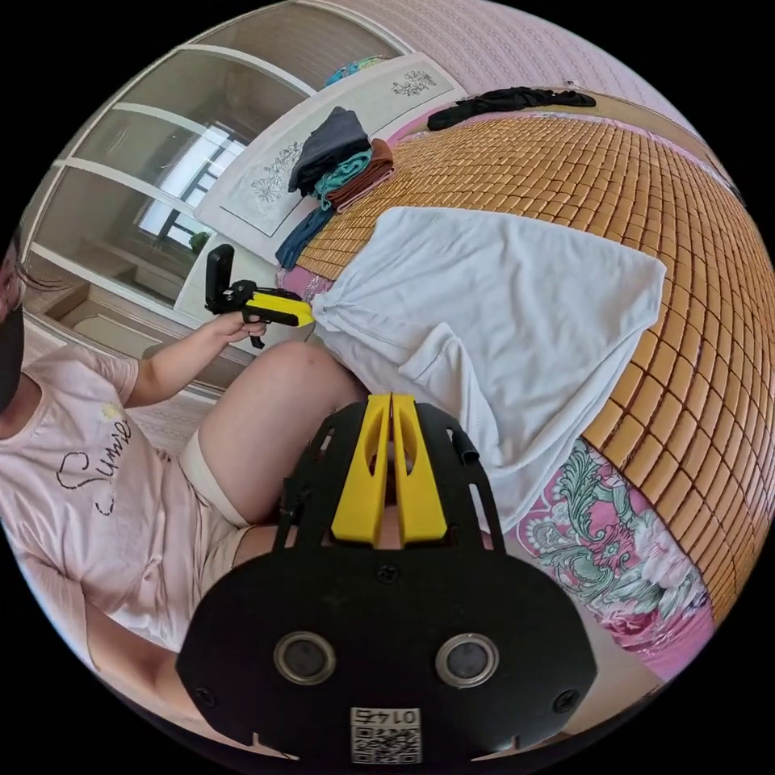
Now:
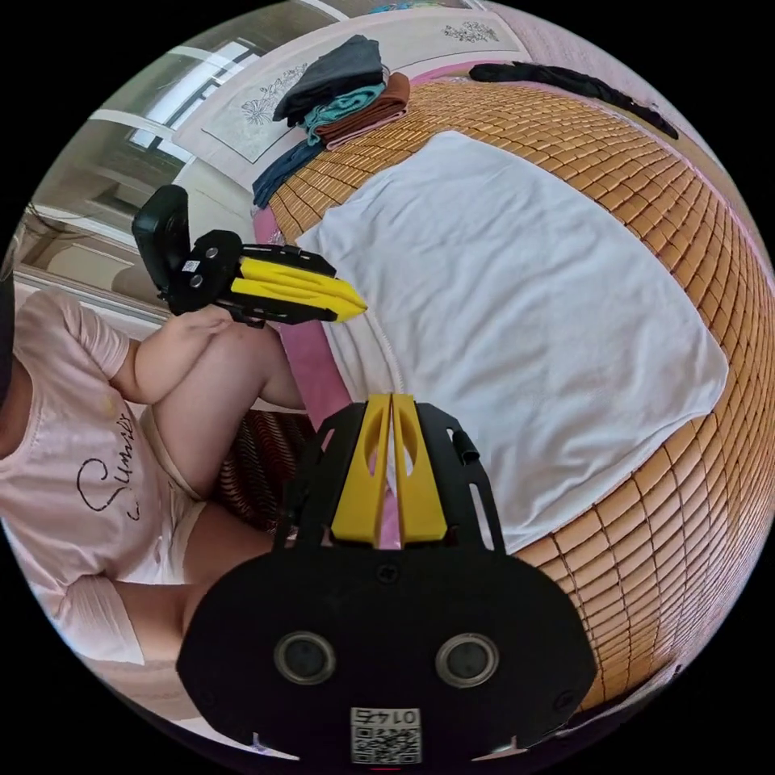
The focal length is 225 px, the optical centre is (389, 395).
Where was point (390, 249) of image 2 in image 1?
[419, 249]
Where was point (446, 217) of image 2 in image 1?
[452, 220]
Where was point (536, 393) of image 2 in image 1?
[553, 282]
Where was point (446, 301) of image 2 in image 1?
[470, 260]
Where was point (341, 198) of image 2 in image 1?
[367, 236]
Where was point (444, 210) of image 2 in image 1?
[449, 217]
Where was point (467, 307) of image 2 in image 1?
[486, 258]
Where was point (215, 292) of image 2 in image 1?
moved
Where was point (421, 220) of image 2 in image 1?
[436, 227]
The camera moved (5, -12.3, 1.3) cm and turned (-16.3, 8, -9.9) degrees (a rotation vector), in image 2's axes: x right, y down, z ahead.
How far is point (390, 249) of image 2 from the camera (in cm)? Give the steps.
In image 1: (419, 249)
Lens distortion: too large to triangulate
Depth by eye ≈ 20.9 cm
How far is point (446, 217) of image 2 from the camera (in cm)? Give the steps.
In image 1: (452, 220)
Lens distortion: too large to triangulate
Depth by eye ≈ 18.4 cm
